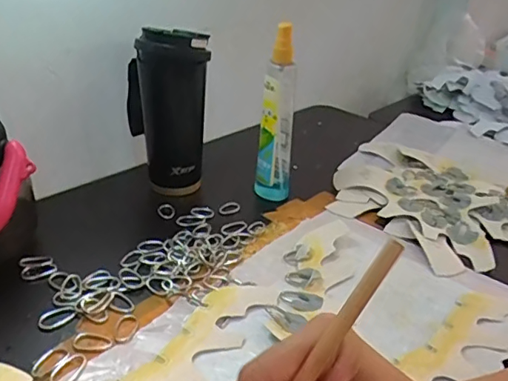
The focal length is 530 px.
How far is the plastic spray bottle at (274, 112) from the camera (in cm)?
63.8
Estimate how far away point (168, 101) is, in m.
0.61
